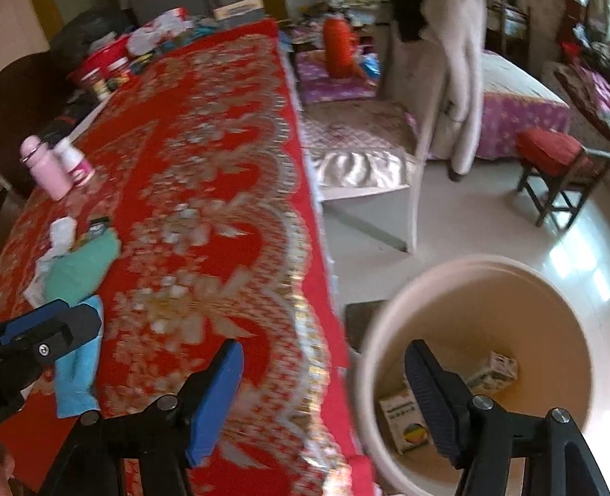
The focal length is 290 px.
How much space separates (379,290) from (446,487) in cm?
83.7

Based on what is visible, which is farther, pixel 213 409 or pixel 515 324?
pixel 515 324

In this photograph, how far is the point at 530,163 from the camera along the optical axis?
0.974 m

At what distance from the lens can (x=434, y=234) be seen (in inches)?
43.84

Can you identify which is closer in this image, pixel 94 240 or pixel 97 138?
pixel 94 240

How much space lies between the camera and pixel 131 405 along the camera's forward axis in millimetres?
193

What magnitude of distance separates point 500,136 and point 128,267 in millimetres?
1632

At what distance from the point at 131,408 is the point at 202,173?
0.941 feet

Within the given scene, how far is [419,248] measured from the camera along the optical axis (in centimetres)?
109.3

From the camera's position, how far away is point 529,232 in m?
1.041

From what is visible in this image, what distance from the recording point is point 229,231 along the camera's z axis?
11.17 inches

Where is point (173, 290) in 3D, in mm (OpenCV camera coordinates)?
(-126, 39, 255)

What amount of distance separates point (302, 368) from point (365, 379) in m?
0.064

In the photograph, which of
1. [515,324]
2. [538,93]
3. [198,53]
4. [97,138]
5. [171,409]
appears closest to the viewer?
[171,409]

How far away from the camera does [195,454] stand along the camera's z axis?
6.0 centimetres

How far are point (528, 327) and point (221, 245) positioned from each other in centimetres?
37.0

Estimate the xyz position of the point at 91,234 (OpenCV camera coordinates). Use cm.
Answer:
(-28.5, -2.4, 31.0)

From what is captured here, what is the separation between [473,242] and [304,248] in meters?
1.061

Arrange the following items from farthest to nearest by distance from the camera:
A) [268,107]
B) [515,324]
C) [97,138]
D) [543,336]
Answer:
[97,138] → [268,107] → [515,324] → [543,336]

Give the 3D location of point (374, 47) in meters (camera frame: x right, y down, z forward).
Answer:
(0.244, -0.748, 0.862)

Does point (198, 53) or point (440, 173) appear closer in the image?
point (198, 53)

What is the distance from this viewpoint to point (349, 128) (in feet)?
2.752

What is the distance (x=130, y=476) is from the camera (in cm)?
15.4
